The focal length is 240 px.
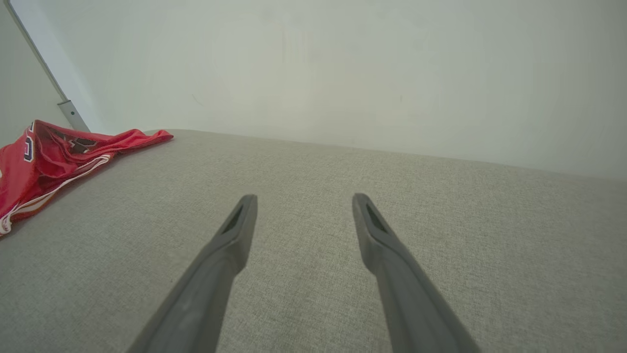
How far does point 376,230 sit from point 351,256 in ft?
0.342

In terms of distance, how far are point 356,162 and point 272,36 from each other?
316 millimetres

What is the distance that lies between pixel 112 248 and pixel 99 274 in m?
0.026

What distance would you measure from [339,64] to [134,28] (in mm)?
548

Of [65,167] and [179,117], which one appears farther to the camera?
[179,117]

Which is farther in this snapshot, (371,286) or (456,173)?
(456,173)

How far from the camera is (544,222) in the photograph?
0.192m

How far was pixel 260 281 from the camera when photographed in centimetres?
17.1

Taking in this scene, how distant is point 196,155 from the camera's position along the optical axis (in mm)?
360

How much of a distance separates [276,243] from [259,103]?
42.1 cm

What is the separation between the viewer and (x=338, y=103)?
0.468 m

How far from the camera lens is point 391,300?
0.066m

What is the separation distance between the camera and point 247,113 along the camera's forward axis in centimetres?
57.6

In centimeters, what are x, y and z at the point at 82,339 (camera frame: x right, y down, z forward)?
(-15.4, 11.0, 15.1)

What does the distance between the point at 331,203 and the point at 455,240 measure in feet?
0.351

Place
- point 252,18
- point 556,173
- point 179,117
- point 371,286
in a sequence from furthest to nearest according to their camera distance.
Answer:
point 179,117, point 252,18, point 556,173, point 371,286

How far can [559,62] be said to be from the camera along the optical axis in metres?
0.303

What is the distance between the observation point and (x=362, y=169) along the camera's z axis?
0.284 metres

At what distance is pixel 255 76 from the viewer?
515 millimetres

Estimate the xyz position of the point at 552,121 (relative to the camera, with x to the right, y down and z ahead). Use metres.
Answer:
(0.352, -0.078, 0.340)

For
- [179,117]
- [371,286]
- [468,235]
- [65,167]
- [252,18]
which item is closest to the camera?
[371,286]

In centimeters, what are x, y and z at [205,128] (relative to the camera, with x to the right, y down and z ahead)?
(-29.5, -12.9, 66.3)

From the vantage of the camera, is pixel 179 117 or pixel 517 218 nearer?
pixel 517 218
